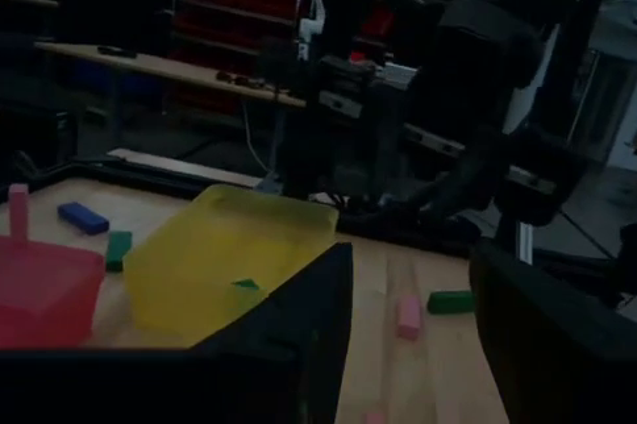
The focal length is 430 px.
Toward which side of the image, left or right, must the red tray at column 25, row 286 move to be horizontally centred?

Right.

In the photo, is the red tray at column 25, row 286 right or left of the pink block at column 408, row 303?

Left.

Hey, if I want the gripper to line up with the pink block at column 408, row 303, should it head down or up in the picture?

Down.

